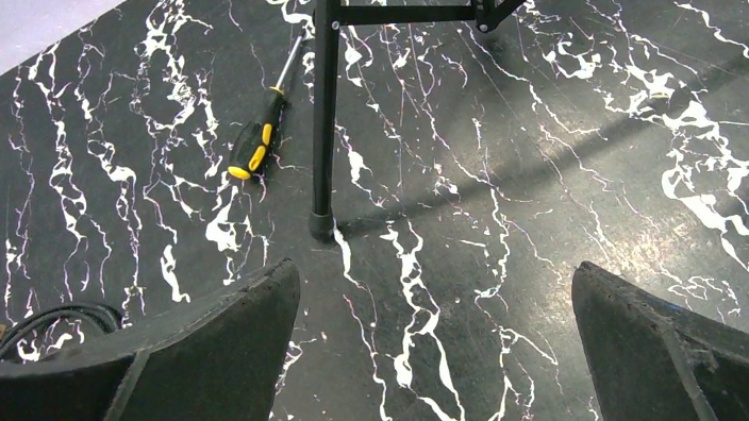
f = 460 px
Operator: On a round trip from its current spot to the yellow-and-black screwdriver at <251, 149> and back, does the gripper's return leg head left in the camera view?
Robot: No
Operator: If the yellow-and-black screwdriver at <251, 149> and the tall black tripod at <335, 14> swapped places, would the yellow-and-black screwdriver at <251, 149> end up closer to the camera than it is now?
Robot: Yes
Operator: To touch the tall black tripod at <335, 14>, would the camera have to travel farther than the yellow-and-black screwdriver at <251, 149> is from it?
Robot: No
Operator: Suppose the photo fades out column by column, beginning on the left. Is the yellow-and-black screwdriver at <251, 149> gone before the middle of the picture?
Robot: Yes
